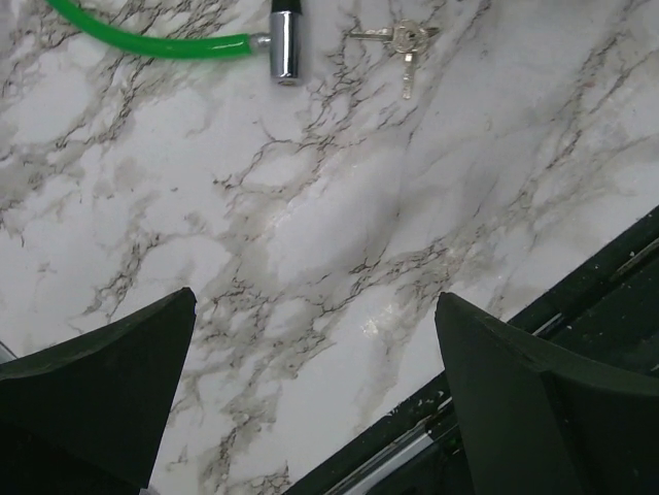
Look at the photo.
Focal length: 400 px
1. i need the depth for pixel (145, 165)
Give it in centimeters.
30.1 cm
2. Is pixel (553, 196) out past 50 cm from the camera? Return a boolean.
False
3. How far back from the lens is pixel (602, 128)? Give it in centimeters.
25.6 cm
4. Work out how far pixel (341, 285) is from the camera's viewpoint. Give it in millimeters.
301 mm
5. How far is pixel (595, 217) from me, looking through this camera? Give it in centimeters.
26.8 cm
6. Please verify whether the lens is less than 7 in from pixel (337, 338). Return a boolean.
False
